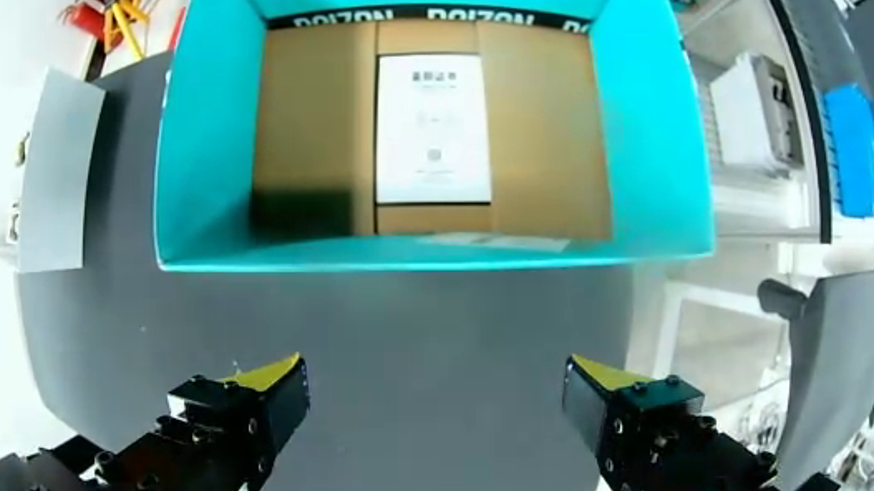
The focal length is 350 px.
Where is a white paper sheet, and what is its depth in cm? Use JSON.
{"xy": [432, 130], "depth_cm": 34.4}
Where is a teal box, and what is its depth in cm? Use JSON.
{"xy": [189, 97], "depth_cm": 21.4}
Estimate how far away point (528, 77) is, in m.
0.341
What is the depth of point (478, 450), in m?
0.352
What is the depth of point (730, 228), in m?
1.020
